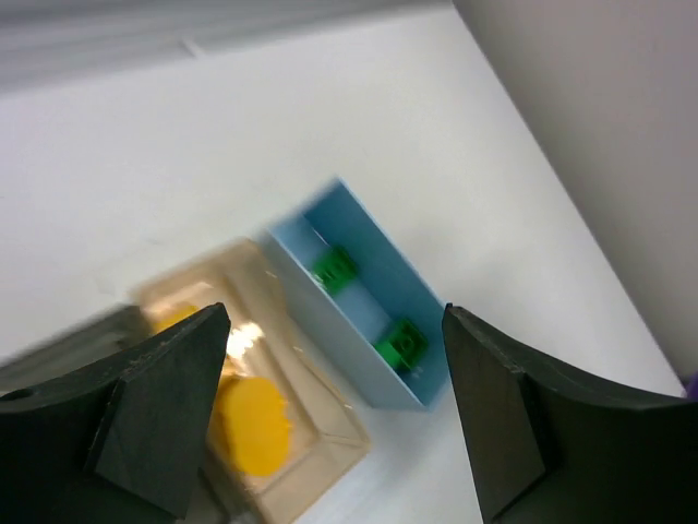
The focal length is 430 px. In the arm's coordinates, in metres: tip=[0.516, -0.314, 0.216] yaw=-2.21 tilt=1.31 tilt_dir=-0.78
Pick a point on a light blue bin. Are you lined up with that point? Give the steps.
Light blue bin: at (345, 324)
Spot straight below the gripper: (217, 384)
Offset right in the image ≈ 0.072 m
Offset up in the image ≈ 0.037 m
Image right, in the arm's axes = (cos(yaw), sin(yaw)) = (cos(-2.21), sin(-2.21)) = (-0.597, -0.803)
Image up, in the arm's axes = (-sin(yaw), cos(yaw)) = (0.803, -0.597)
Move = offset right · image right + offset up · image up = 0.072 · (-0.597, -0.803) + 0.037 · (0.803, -0.597) = (-0.013, -0.080) m
Target = tip + move = (0.516, -0.314) + (-0.013, -0.080) = (0.503, -0.394) m
Length of the move = √((-0.013)² + (-0.080)²) = 0.081 m
Lined up (within 0.02 m)? 0.081 ≥ 0.02, so no
